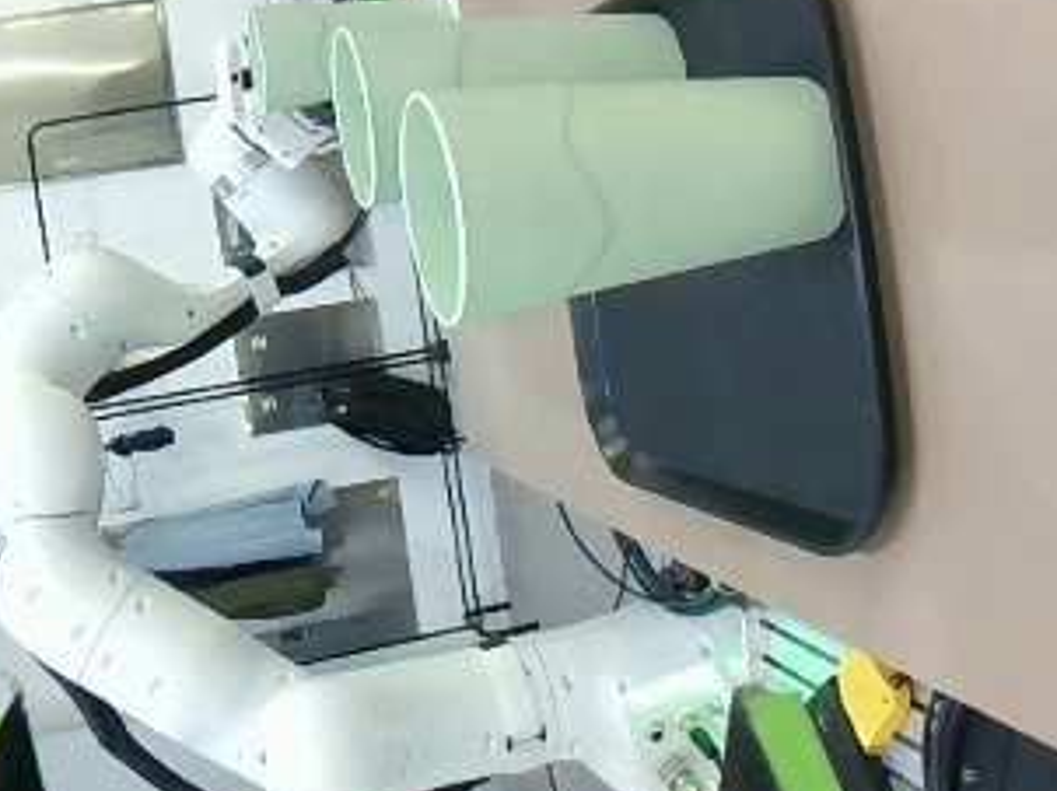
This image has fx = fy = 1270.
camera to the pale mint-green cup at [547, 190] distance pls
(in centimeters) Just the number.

42.1

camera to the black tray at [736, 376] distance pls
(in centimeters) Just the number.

58.3

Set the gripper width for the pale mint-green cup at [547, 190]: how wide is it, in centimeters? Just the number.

7.0

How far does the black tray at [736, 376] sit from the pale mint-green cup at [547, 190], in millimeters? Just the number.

207

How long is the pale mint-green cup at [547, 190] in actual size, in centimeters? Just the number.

16.8

